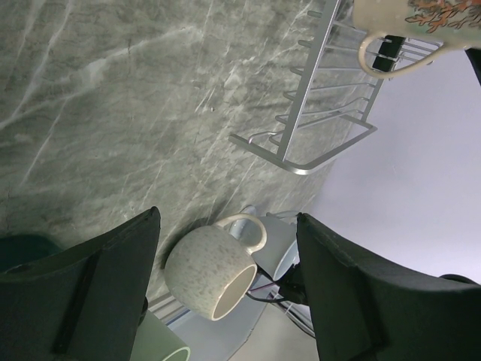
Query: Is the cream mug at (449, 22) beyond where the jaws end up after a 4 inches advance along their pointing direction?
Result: yes
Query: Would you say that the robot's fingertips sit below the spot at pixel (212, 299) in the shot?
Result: No.
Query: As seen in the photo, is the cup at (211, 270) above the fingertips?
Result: No.
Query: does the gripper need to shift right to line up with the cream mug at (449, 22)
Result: yes
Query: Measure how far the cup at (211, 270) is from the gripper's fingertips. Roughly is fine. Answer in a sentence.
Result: The distance from the fingertips to the cup at (211, 270) is 7 inches.
